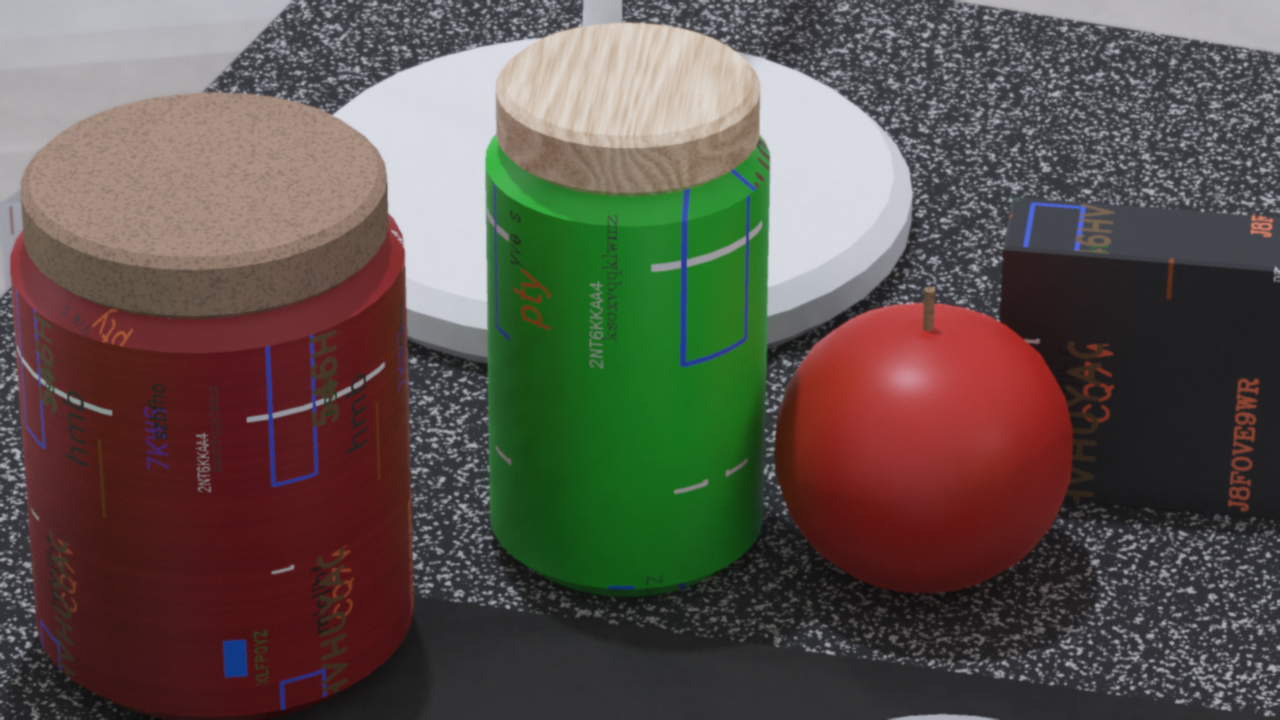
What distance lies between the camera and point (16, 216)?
2.274 meters

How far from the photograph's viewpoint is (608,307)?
102.5 cm

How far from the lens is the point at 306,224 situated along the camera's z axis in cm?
97.2

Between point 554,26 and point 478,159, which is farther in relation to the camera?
point 554,26

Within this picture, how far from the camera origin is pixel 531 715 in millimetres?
1024

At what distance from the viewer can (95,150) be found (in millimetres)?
1000

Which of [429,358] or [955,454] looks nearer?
[955,454]

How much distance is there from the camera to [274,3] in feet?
7.168

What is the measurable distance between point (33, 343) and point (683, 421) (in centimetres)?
15.1

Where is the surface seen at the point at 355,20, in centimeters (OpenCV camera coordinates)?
(-8.2, -9.7, 132.8)

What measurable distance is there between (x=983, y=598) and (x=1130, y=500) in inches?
2.13

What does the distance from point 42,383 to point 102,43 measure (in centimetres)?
118.9

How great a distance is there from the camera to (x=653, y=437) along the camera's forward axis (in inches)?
41.02

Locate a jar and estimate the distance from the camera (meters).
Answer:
(214, 405), 0.972 meters

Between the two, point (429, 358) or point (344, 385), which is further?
point (429, 358)

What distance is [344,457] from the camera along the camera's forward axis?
3.260 feet

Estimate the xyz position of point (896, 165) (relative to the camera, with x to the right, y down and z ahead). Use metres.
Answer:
(0.067, -0.051, 1.218)

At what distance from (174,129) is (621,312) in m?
0.106
